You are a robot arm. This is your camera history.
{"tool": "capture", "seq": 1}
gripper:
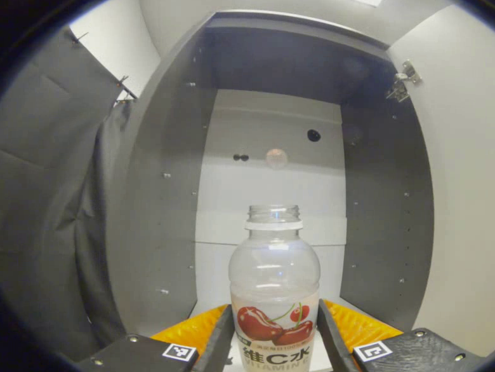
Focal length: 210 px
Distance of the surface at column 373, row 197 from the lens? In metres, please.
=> 0.363 m
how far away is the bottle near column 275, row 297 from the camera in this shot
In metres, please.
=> 0.096 m
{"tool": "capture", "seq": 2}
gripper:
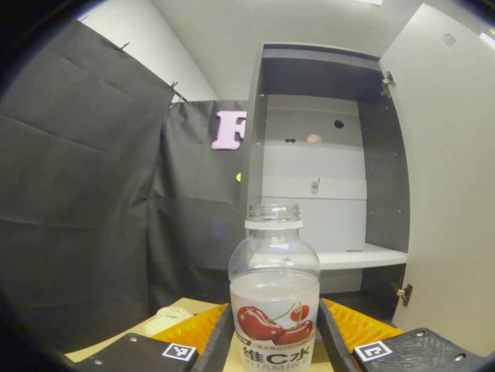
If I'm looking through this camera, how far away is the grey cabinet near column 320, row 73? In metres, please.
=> 0.549 m
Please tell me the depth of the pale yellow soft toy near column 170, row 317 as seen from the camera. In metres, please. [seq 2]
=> 0.438 m
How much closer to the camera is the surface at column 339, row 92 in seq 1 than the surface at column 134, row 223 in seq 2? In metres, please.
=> 0.498 m
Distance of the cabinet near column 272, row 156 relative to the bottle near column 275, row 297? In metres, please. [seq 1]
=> 0.432 m
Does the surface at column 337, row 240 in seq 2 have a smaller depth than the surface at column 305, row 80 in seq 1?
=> no
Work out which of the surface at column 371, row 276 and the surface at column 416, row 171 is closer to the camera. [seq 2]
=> the surface at column 416, row 171
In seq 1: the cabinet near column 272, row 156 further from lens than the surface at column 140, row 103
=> yes
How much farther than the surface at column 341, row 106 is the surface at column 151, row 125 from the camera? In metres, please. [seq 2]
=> 0.496 m
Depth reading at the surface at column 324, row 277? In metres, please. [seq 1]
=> 0.434 m
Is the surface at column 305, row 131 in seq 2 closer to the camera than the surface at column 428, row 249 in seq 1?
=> no
